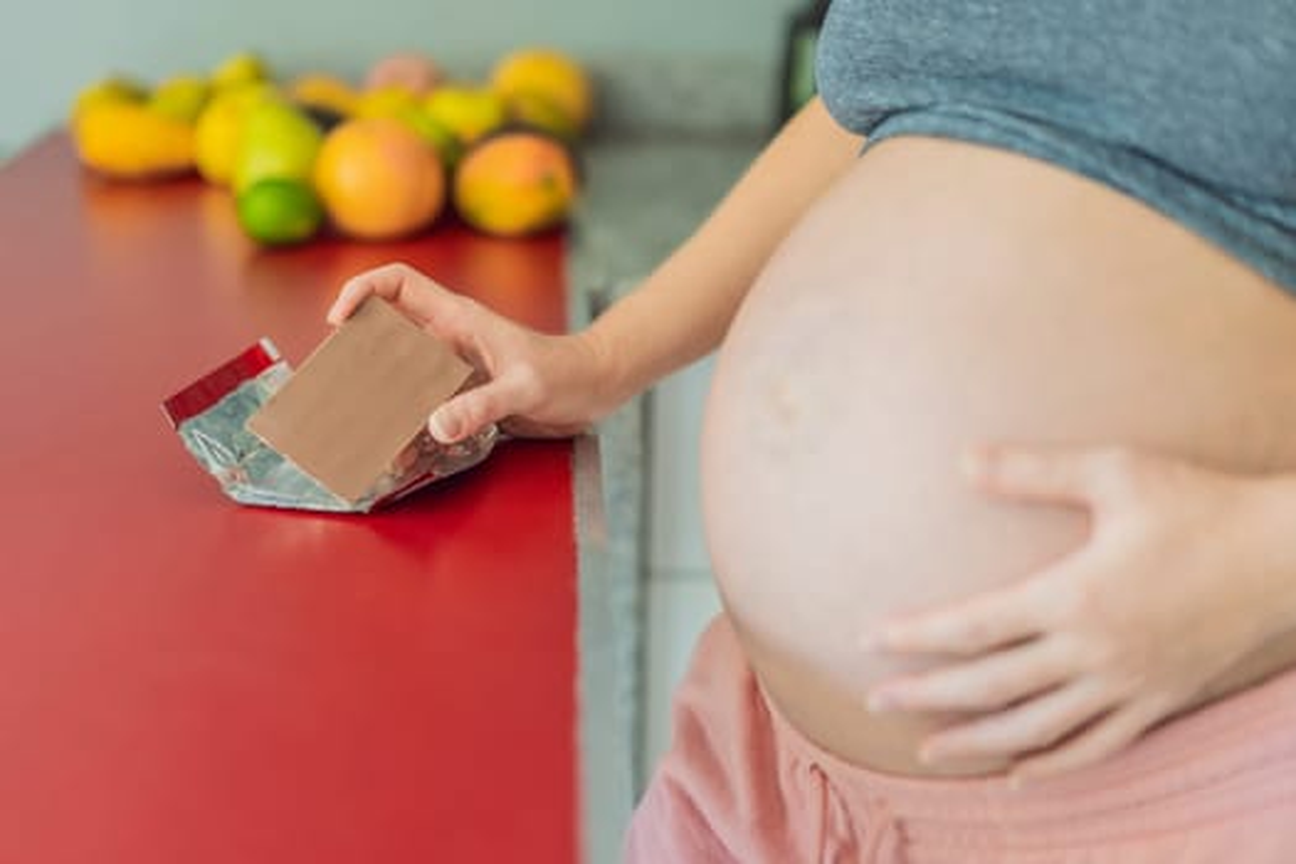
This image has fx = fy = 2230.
How far should the jaws open to grab the yellow fruit near x=378, y=178? Answer: 0.09 meters
Report the point-to-point distance between the foil wrapper near x=272, y=470 and the yellow fruit near x=378, y=178. Answer: 0.42 meters
I'm trying to figure out if the foil wrapper or the yellow fruit near x=378, y=178 is closer to the camera. Which? Answer: The foil wrapper
